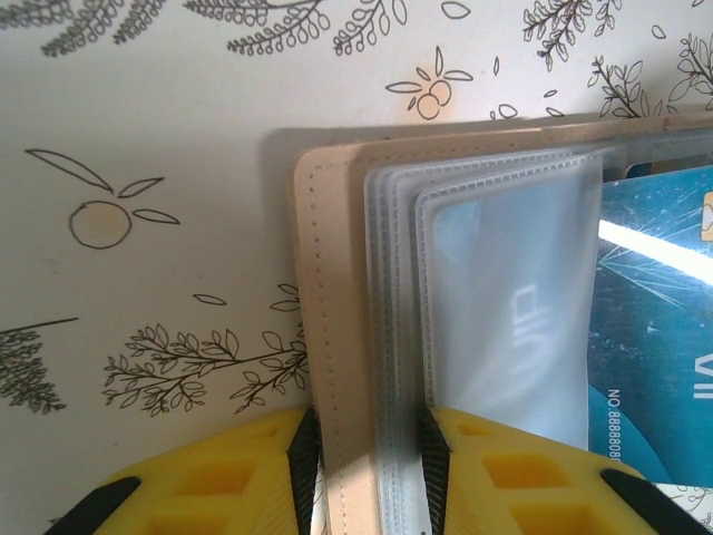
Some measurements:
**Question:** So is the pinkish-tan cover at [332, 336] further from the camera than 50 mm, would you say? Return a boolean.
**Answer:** true

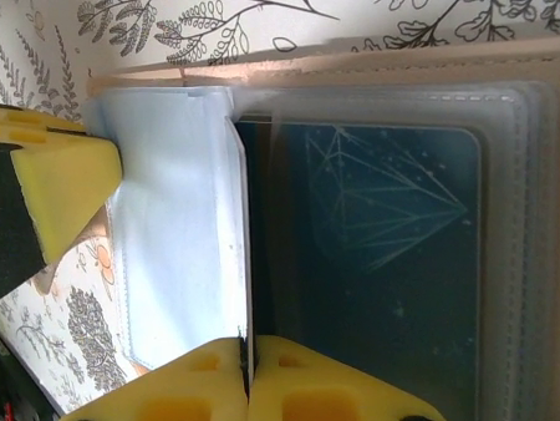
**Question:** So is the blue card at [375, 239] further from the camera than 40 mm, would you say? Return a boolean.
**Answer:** true

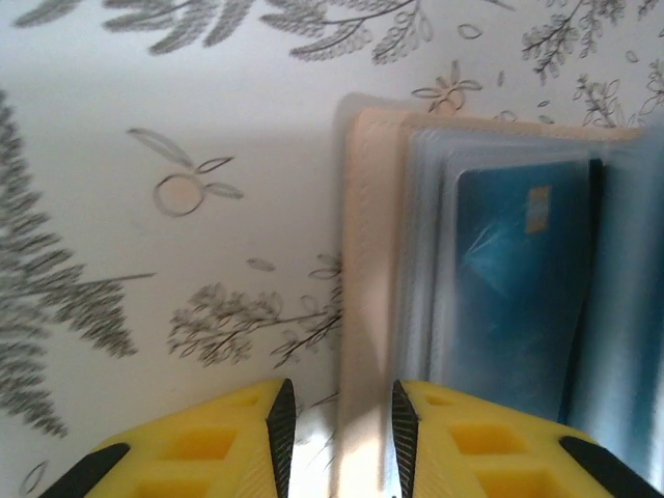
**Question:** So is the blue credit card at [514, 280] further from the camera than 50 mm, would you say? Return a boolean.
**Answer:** true

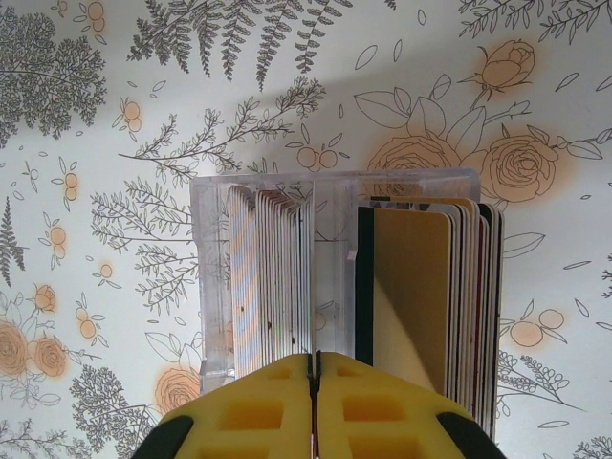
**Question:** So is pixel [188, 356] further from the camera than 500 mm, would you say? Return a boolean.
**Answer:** false

